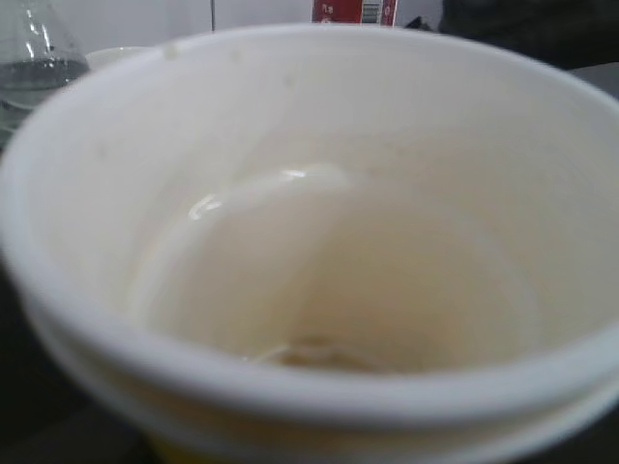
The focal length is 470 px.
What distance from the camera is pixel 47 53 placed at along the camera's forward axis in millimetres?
259

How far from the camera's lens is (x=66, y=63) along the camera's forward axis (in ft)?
0.864

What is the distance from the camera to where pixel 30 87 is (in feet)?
0.812

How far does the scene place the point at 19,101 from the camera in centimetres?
24.5
